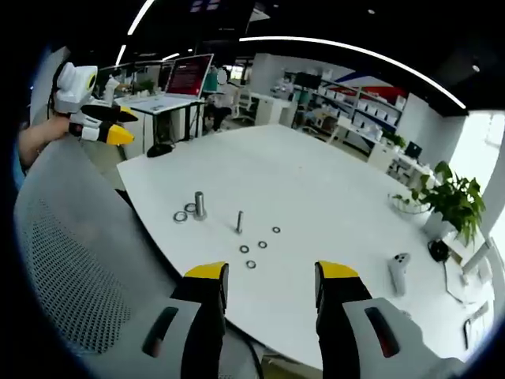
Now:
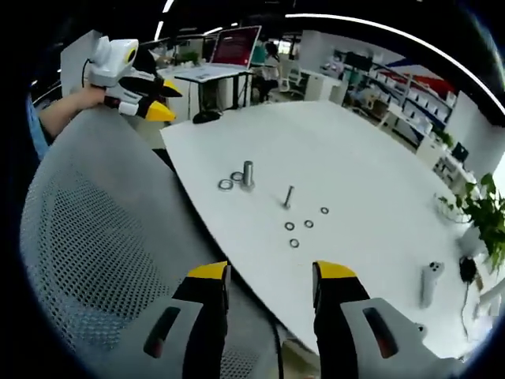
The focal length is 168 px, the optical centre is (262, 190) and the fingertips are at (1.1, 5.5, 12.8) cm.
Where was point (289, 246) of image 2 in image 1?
[246, 268]
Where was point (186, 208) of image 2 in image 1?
[147, 244]
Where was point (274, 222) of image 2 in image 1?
[229, 247]
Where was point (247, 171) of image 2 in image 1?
[198, 202]
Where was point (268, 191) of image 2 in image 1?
[220, 218]
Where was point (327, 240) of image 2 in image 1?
[283, 256]
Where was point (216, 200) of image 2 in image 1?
[173, 232]
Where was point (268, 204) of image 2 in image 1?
[221, 231]
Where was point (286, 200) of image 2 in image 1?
[238, 225]
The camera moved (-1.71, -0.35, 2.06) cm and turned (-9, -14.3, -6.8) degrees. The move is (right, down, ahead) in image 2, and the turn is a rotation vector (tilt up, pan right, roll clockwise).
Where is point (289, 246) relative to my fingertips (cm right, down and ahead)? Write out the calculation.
Match in image 1: (246, 268)
Lens distortion: small
With the camera's turn undone = (246, 268) rotated by (9, 14.3, 6.8) degrees = (281, 238)
Disparity in x = 281 - 289 = -8 px, too small to triangulate
Depth ≈ 29.0 cm
Right of the camera ≈ 4.9 cm
Down from the camera ≈ 10.2 cm
Offset = (right, down, depth) - fingertips = (4.9, 10.2, 29.0) - (1.1, 5.5, 12.8) = (3.8, 4.7, 16.2) cm
Between the fingers? no
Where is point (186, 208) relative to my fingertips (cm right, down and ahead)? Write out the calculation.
Match in image 1: (147, 244)
Lens distortion: too large to triangulate
Depth ≈ 33.2 cm
Right of the camera ≈ -16.3 cm
Down from the camera ≈ 3.9 cm
Offset = (right, down, depth) - fingertips = (-16.3, 3.9, 33.2) - (1.1, 5.5, 12.8) = (-17.4, -1.6, 20.4) cm
Between the fingers? no
